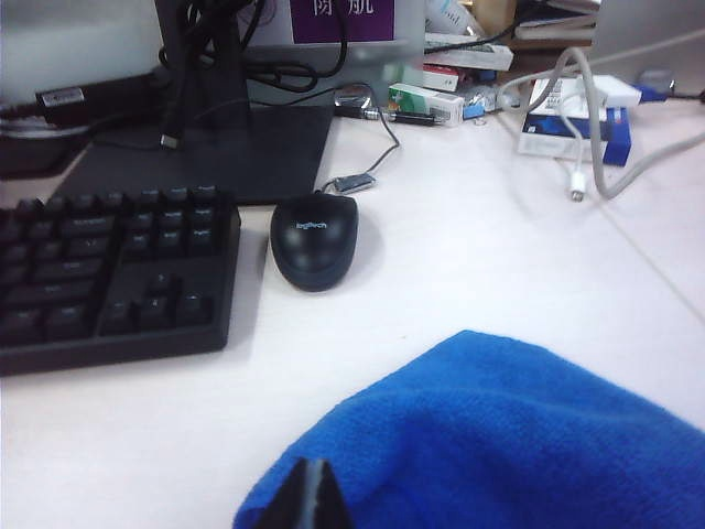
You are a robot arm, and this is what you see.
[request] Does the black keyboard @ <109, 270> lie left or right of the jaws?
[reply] left
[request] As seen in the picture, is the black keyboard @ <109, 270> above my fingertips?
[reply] yes
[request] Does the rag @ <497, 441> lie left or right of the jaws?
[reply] right
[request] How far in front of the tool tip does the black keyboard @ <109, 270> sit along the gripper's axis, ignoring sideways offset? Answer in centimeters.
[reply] 20.0
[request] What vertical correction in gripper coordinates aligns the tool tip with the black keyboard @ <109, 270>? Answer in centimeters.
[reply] 7.1 down
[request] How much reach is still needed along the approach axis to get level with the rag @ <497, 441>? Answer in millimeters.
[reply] 53
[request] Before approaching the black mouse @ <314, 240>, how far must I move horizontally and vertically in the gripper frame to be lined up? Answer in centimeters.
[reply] 2.4 left, 6.4 down
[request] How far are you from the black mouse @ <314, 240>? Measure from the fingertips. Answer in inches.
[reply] 9.3
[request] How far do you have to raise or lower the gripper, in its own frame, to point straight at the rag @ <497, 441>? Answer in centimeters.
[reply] 5.2 down
